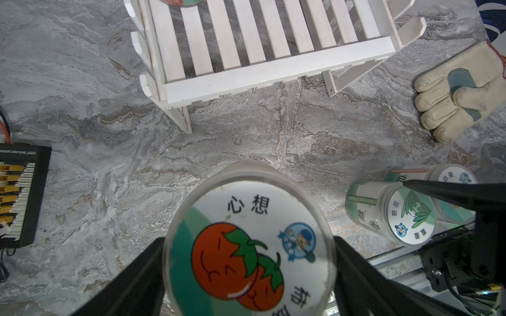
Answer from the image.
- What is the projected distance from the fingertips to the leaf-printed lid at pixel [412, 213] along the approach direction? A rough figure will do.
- Approx. 12 cm
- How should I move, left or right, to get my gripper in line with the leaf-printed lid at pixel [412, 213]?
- Right
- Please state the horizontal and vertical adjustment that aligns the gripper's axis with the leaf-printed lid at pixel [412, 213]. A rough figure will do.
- Right: 23 cm, down: 10 cm
